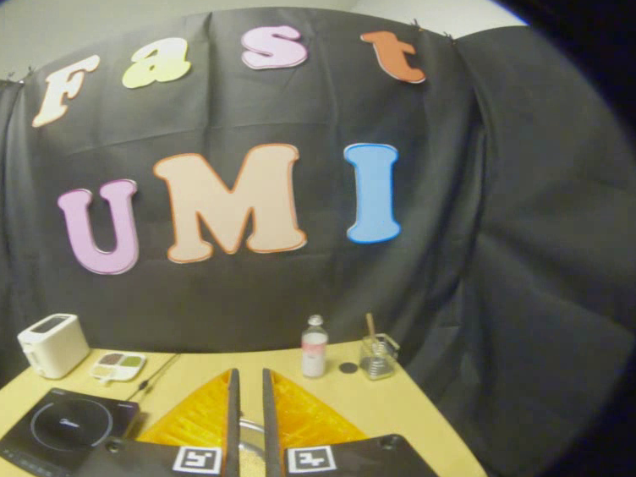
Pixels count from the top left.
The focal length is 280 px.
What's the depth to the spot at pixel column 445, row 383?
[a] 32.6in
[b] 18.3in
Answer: [a] 32.6in
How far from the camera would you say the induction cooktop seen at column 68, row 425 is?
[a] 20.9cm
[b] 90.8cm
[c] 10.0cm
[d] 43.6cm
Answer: [a] 20.9cm
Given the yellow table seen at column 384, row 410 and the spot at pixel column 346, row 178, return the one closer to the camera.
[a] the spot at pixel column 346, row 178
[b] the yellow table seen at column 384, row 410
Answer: [b] the yellow table seen at column 384, row 410
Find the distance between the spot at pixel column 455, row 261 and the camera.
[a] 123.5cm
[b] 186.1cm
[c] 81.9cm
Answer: [c] 81.9cm
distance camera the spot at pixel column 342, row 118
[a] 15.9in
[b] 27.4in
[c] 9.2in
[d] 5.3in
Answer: [b] 27.4in
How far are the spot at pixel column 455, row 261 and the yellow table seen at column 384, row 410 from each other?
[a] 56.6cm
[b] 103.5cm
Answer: [a] 56.6cm
